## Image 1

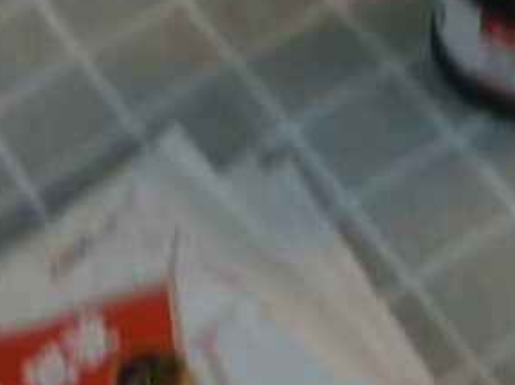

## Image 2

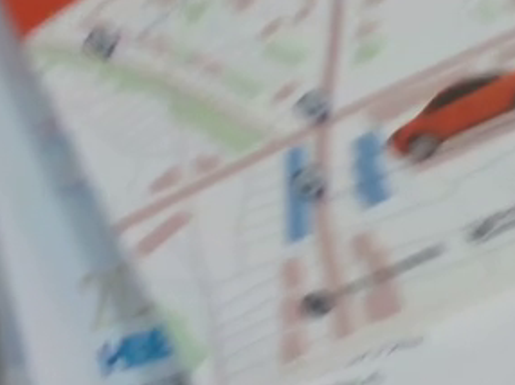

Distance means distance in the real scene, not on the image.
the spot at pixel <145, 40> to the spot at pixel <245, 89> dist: 3.9cm
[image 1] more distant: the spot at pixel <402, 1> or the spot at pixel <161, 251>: The spot at pixel <402, 1>
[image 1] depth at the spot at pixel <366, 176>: 39.5cm
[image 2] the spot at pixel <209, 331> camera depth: 30.2cm
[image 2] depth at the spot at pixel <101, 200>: 32.7cm
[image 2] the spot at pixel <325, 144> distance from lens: 33.2cm
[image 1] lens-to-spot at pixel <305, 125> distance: 40.6cm
